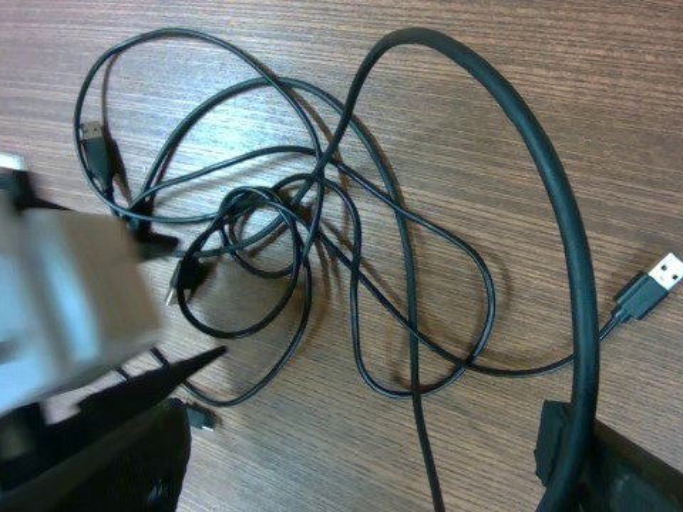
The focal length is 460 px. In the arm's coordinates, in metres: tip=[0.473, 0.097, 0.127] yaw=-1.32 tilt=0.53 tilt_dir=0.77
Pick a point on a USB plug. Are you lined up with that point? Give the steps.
USB plug: pixel (653, 279)
Where the gripper would land: (449, 333)
Offset right in the picture ≈ 0.086 m
Offset up in the picture ≈ 0.028 m
Picture right, in the arm's axes = (cos(yaw), sin(yaw)) = (cos(-1.32), sin(-1.32)) = (0.248, -0.969)
Picture up, in the arm's axes = (-sin(yaw), cos(yaw)) = (0.969, 0.248)
Move = offset right × picture right + offset up × picture up = 0.086 × (0.248, -0.969) + 0.028 × (0.969, 0.248) = (0.048, -0.076) m
Target = tip + move = (0.473, 0.097) + (0.048, -0.076) = (0.521, 0.021) m
Length of the move = √(0.048² + (-0.076)²) = 0.090 m
Lined up (within 0.02 m)? 0.090 ≥ 0.02, so no
